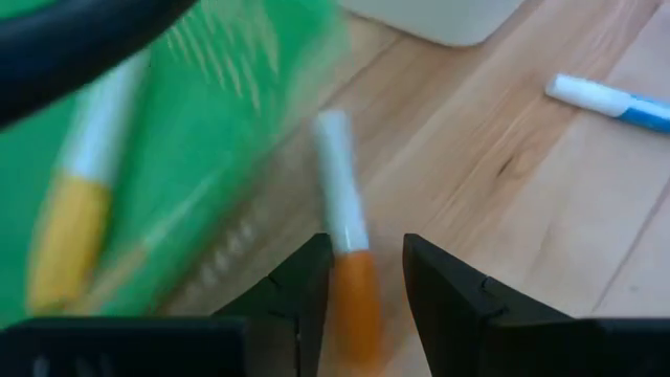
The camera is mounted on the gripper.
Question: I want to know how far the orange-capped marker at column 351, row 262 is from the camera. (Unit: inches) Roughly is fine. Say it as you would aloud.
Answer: Four inches

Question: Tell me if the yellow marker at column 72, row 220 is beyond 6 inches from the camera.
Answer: No

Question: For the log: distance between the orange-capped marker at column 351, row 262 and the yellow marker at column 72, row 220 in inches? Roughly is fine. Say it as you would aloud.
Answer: Three inches

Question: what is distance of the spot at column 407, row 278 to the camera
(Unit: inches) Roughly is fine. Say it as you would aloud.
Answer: Four inches

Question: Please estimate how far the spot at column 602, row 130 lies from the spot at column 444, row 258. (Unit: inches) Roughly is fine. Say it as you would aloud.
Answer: Four inches

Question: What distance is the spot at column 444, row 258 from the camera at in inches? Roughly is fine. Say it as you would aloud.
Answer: Three inches

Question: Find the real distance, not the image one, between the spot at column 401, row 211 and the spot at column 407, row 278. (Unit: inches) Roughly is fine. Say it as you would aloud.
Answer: One inch

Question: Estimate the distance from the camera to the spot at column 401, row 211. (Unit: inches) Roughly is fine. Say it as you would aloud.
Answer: Five inches

